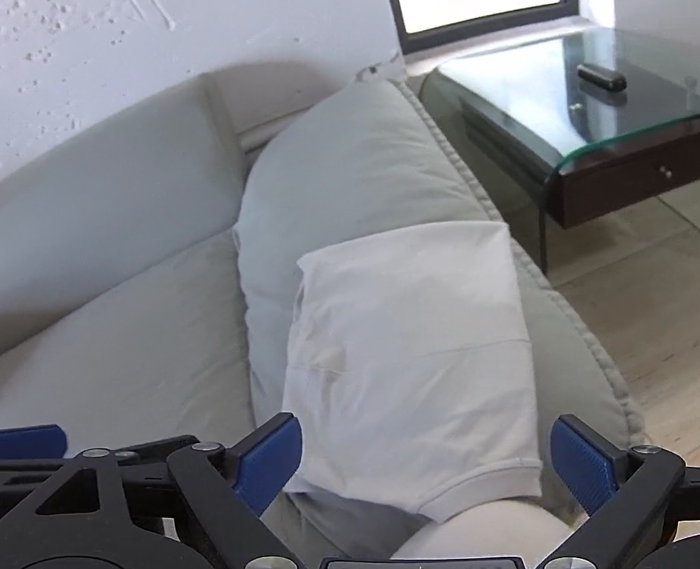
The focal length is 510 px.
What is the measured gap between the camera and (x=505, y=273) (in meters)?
0.419

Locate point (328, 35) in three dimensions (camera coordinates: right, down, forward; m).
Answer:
(-0.052, -0.457, 0.858)

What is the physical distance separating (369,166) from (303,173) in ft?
0.365

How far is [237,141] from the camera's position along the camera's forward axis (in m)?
0.865

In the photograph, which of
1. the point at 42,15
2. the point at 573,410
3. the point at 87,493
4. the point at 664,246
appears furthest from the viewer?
the point at 664,246

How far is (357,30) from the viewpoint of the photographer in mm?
864

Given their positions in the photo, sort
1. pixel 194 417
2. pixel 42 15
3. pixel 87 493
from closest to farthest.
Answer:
1. pixel 87 493
2. pixel 194 417
3. pixel 42 15

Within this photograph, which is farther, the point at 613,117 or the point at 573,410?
the point at 613,117

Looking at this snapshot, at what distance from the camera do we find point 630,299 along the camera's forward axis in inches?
35.24

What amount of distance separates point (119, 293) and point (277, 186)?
0.326 meters

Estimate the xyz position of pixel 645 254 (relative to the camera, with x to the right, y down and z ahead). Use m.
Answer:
(0.632, -0.072, 0.959)

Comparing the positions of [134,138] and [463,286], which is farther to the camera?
[134,138]

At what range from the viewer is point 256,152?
3.047ft

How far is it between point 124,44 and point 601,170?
2.646 feet

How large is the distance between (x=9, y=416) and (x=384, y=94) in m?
0.779

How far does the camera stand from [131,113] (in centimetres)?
76.4

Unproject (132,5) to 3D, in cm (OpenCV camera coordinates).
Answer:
(-39.6, -48.2, 73.1)

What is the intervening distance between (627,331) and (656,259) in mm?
218

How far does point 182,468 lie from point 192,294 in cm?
65.5

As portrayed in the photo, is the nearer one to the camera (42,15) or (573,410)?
(573,410)

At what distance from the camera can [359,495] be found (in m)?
0.361

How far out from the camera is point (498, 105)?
0.748 meters

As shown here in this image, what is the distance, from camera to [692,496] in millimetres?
68
